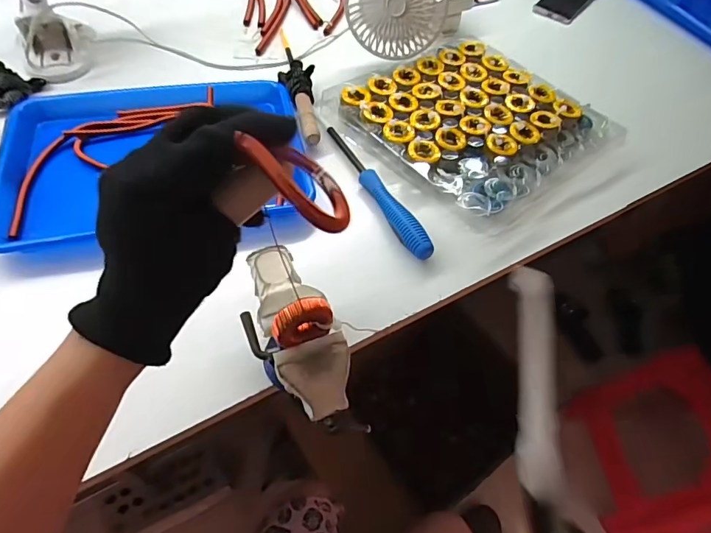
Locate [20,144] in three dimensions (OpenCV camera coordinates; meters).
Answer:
(-0.395, -0.144, 0.551)

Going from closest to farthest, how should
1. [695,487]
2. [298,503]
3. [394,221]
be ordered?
[394,221] → [298,503] → [695,487]

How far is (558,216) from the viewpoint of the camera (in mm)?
544

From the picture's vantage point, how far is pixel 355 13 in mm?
684

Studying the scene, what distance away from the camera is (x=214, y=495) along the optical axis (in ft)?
3.20

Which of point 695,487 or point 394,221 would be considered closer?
point 394,221

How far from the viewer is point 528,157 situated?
1.895 ft

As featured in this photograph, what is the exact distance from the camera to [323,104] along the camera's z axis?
626mm

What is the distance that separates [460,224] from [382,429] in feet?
1.88

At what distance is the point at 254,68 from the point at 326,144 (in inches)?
8.31

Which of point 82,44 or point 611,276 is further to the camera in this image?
point 611,276

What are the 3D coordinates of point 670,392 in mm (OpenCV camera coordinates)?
(622, 249, 887)

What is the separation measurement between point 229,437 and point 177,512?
0.548 feet

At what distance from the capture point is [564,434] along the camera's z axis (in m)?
1.13

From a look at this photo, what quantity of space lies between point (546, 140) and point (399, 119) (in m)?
0.19

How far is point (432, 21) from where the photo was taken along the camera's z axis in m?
0.67

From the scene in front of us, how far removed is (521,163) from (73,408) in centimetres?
53.2

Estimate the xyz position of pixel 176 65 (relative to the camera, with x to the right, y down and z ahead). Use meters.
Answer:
(-0.267, -0.302, 0.693)

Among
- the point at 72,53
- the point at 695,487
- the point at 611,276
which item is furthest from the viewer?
the point at 611,276

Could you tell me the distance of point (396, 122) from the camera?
1.900ft

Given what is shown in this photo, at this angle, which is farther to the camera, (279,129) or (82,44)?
(82,44)

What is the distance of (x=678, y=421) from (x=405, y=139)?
2.577ft

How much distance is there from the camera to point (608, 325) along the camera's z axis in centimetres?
127.3
